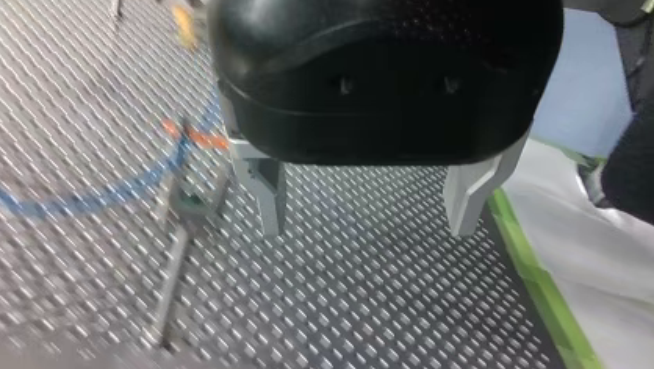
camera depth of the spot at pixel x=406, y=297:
17.6 inches
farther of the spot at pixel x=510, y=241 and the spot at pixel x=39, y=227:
The spot at pixel x=510, y=241
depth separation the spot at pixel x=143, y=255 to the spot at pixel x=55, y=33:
8.1 inches
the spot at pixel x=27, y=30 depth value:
22.1 inches
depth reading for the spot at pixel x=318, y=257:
17.6 inches
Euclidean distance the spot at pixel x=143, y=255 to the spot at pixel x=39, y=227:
3.0 inches
